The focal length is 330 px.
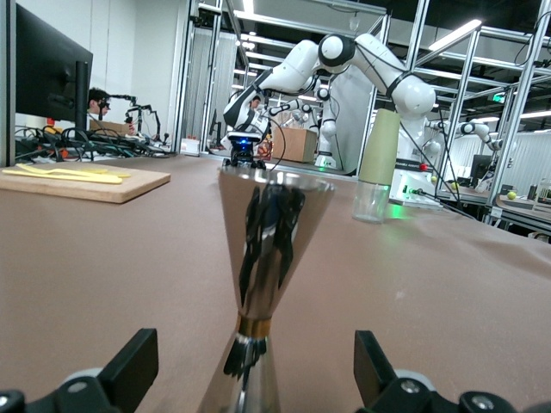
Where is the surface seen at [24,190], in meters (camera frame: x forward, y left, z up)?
(0.512, 0.393, 0.030)

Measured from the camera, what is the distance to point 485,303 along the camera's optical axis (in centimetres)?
34.6

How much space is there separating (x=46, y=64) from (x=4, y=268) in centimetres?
120.5

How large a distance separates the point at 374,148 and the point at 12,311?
64.6 centimetres

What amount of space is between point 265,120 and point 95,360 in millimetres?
965

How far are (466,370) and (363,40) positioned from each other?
1.035m

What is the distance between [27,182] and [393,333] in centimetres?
55.9

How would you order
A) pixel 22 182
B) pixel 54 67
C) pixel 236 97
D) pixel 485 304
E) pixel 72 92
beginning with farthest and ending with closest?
pixel 72 92 → pixel 54 67 → pixel 236 97 → pixel 22 182 → pixel 485 304

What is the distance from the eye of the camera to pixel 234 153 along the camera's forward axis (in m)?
1.010

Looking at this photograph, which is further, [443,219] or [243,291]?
[443,219]

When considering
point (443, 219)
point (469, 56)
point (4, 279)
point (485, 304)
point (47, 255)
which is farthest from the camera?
point (469, 56)

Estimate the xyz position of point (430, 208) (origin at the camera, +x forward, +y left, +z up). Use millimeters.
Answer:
(1129, -515, 5)

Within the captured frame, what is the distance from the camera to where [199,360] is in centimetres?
19.2

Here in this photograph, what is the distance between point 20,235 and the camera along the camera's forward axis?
0.337 meters

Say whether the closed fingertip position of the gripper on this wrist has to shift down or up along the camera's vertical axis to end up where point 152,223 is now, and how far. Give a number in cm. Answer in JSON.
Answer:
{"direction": "up", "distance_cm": 4.4}

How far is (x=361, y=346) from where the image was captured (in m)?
0.134

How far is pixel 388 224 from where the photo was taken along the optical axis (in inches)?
28.21

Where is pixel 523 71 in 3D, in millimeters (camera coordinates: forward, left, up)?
(1736, -1289, 726)

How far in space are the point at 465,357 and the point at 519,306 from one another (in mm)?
168

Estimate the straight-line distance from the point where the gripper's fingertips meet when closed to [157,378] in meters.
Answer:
0.059

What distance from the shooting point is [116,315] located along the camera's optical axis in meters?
0.223

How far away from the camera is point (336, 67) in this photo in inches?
41.12

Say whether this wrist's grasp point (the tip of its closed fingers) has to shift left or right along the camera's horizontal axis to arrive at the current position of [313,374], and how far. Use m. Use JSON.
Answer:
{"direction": "right", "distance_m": 0.031}

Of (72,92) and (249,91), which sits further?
(72,92)

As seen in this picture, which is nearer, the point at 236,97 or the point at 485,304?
the point at 485,304

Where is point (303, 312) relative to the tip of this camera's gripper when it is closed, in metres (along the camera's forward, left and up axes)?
(0.104, -0.031, -0.021)

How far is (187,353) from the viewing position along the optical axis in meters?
0.196
